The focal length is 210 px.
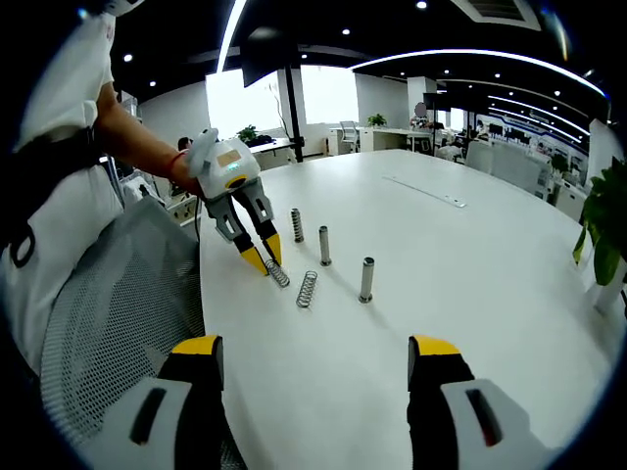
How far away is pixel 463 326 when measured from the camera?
17.8cm

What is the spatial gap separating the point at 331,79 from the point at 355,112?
1146mm

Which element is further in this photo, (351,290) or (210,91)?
(210,91)

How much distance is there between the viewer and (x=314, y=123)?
4623 millimetres

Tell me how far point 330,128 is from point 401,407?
5665mm

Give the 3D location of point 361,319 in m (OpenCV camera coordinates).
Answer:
(0.049, 0.085, 0.214)

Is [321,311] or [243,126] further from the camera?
[243,126]

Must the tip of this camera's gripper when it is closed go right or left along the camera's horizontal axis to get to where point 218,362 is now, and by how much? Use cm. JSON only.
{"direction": "left", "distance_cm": 5.6}

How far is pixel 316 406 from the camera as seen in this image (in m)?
0.14

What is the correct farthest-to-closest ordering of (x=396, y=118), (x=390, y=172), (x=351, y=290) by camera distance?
(x=396, y=118) > (x=390, y=172) > (x=351, y=290)

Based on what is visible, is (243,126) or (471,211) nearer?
(471,211)

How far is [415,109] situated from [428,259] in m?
4.69

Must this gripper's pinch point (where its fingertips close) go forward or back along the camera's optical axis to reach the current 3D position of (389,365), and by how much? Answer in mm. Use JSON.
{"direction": "forward", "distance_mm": 37}

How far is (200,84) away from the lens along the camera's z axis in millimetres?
2920

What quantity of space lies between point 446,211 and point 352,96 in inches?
225.98

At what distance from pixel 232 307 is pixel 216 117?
4729mm

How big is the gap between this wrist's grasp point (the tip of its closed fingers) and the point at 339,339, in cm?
8.2

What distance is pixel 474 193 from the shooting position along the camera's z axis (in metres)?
0.51

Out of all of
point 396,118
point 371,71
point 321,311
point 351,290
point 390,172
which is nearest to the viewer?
point 321,311

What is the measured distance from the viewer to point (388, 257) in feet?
0.98

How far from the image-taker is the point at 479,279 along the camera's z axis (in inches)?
9.07

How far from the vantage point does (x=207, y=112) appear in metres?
3.31

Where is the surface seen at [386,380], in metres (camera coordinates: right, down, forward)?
(0.063, 0.126, 0.150)

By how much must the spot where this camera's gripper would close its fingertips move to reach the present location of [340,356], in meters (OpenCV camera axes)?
(0.018, 0.050, 0.053)

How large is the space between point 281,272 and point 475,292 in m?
0.28

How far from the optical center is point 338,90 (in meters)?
4.36

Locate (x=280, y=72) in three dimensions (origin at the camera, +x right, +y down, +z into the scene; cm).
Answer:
(-84.6, -391.2, 351.1)
